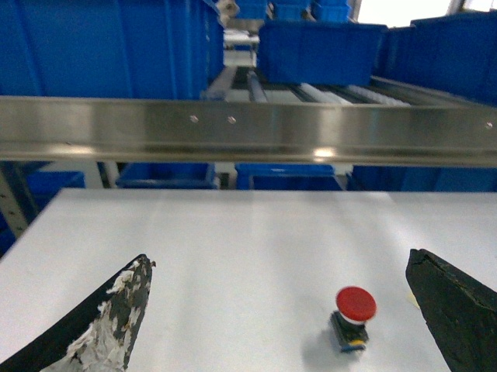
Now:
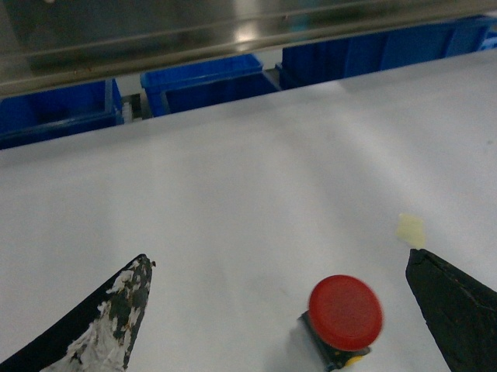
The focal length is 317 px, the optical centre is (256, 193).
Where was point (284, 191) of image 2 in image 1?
[334, 252]
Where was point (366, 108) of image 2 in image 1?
[404, 214]
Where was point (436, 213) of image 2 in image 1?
hidden
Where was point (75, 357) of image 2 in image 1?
on the gripper
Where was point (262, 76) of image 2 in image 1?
[332, 179]
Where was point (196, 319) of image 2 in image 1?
[265, 308]
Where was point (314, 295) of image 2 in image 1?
[341, 292]
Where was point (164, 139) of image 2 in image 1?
[261, 204]
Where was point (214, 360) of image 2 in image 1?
[272, 331]
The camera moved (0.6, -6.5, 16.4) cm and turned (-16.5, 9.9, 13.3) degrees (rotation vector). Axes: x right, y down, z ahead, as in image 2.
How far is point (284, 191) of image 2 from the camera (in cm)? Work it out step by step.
Match in image 1: (334, 252)
Lens distortion: small
With the camera's turn undone = (334, 252) rotated by (16.5, -9.9, -13.3) degrees = (278, 148)
Parallax in y = 148 - 191 = -43 px
Pixels from centre = 148 - 193 = -45 px
Depth = (focal length · move down - pixels from centre · move ahead) / parallax = (317 · (-6.5) - (-45) · 16.4) / (-43) = (-2060.5 - (-738)) / (-43) = -1322.5 / (-43) = 30.8 cm
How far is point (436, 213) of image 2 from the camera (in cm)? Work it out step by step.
Match in image 1: hidden, so can't triangulate
Depth by eye ≈ 28.8 cm
